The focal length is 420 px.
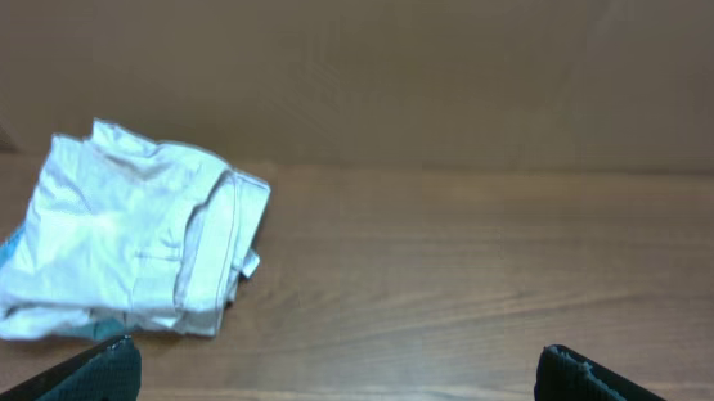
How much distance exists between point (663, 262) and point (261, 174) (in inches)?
24.02

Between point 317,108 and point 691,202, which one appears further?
point 691,202

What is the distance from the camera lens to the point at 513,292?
1.796 ft

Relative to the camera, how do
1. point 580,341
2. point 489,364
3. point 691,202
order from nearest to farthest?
point 489,364
point 580,341
point 691,202

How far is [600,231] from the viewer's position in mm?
645

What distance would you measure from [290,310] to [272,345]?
0.157ft

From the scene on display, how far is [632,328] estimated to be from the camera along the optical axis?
1.726 feet

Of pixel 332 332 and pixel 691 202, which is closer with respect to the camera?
pixel 332 332

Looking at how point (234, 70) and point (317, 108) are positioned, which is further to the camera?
point (317, 108)

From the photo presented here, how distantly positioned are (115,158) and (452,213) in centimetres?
46.7

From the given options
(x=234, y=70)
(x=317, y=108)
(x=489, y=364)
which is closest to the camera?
(x=489, y=364)

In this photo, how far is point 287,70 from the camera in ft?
1.85

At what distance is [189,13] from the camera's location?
497mm

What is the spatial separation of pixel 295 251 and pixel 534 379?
1.063 feet

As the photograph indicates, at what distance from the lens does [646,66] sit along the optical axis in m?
0.60

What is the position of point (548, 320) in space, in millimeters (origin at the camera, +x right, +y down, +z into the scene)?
(238, 150, 522)

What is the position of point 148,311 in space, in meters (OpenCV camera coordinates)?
(-0.202, 0.108, 0.391)

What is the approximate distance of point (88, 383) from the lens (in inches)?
2.90

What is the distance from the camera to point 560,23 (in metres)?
0.55

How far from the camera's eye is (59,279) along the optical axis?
404 millimetres

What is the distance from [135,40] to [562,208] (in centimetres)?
66.2

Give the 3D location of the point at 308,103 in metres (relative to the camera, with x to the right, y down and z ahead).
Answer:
(-0.071, -0.139, 0.604)

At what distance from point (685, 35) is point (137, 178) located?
0.74 m
